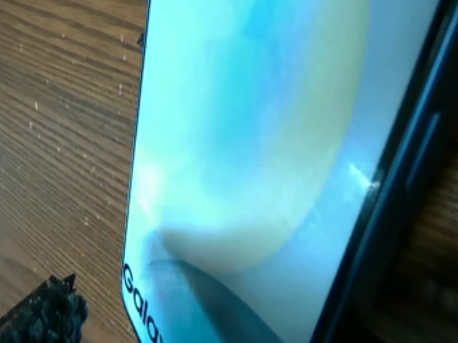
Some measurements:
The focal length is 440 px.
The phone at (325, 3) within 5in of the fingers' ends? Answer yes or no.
yes
